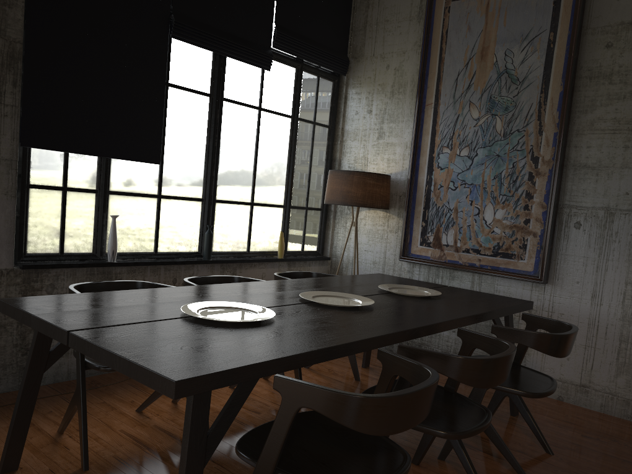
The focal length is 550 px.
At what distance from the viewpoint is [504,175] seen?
18.3 ft

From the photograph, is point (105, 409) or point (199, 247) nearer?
point (105, 409)

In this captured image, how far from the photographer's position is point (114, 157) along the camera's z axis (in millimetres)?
4705

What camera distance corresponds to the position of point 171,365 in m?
2.10

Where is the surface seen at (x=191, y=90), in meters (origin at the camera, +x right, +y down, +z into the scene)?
(-1.19, -1.41, 5.32)

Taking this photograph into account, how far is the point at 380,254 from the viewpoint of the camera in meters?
6.61

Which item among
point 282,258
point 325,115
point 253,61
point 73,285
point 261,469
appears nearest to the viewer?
point 261,469

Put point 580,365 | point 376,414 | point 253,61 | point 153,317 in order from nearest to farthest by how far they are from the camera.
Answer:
point 376,414 < point 153,317 < point 580,365 < point 253,61

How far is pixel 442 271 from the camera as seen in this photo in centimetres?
608

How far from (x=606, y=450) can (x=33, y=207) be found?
4.82 metres

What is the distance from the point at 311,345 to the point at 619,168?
381 cm

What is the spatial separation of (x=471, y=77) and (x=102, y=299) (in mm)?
4413

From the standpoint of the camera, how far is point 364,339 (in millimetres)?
2803

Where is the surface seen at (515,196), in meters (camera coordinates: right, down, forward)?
(2.00, -0.40, 5.51)

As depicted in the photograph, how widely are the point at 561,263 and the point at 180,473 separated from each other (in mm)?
4337

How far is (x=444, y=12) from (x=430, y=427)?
4.79m

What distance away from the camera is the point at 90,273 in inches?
182

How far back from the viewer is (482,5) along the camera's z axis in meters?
5.77

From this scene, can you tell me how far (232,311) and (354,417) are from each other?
1355 millimetres

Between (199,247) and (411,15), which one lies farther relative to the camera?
(411,15)

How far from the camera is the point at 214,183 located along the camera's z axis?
561 centimetres

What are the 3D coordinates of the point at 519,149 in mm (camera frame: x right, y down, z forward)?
(2024, -867, 5493)

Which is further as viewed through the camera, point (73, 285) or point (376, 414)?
point (73, 285)
